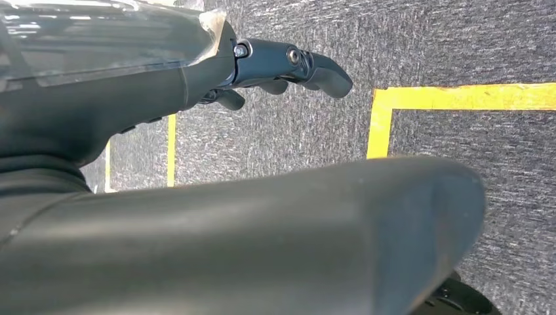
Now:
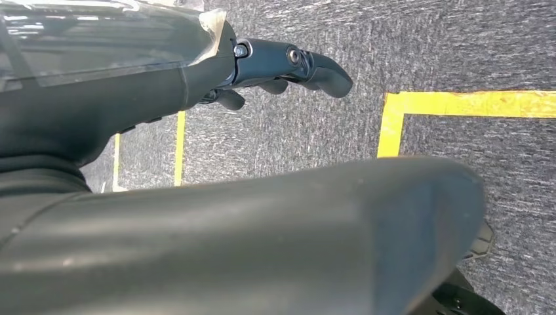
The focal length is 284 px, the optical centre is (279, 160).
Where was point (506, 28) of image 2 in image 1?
[488, 23]
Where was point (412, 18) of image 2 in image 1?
[397, 14]
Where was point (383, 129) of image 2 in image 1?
[372, 125]
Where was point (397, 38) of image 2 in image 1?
[383, 34]
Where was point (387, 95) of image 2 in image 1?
[376, 91]
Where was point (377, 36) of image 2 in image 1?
[364, 32]
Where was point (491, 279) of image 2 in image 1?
[479, 267]
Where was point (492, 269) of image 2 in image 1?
[480, 258]
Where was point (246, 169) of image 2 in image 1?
[239, 168]
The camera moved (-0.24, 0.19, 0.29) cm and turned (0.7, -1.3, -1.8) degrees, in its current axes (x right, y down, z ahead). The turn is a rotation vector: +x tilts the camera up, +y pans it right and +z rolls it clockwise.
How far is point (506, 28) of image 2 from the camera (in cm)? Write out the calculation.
In image 1: (488, 23)
Lens distortion: small
Corrected for the turn = (488, 23) rotated by (-0.7, 1.3, 1.8) degrees = (501, 32)
Disparity in x = 501 - 506 = -5 px, too small to triangulate
Depth ≈ 27.9 cm
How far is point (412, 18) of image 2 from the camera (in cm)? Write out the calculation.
In image 1: (397, 14)
Lens distortion: small
Corrected for the turn = (397, 14) rotated by (-0.7, 1.3, 1.8) degrees = (408, 21)
Disparity in x = 408 - 412 = -4 px, too small to triangulate
Depth ≈ 32.5 cm
